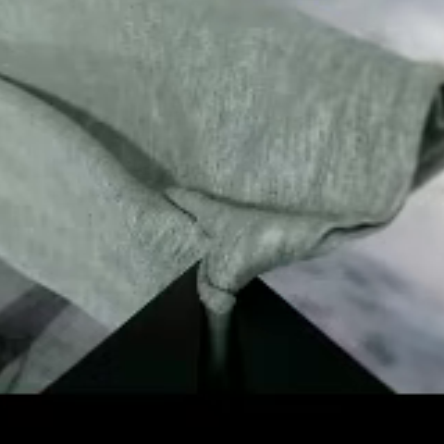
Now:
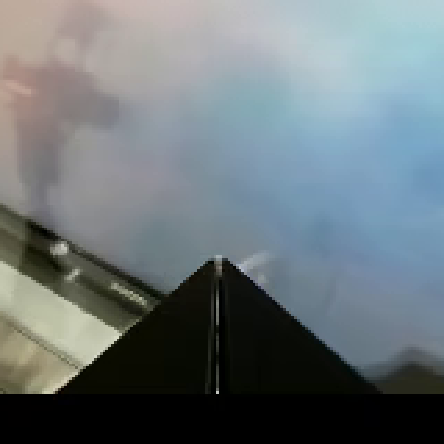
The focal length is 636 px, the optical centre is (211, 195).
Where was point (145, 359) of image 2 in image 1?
on the gripper
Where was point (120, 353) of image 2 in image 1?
on the gripper
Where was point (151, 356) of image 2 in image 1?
on the gripper
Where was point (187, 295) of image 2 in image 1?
on the gripper
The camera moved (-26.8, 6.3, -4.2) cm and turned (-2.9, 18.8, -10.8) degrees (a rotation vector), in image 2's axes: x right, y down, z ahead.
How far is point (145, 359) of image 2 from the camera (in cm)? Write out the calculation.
In image 1: it moves with the camera, so can't triangulate
Depth by eye ≈ 13.2 cm
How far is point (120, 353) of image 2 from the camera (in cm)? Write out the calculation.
In image 1: it moves with the camera, so can't triangulate
Depth by eye ≈ 13.4 cm
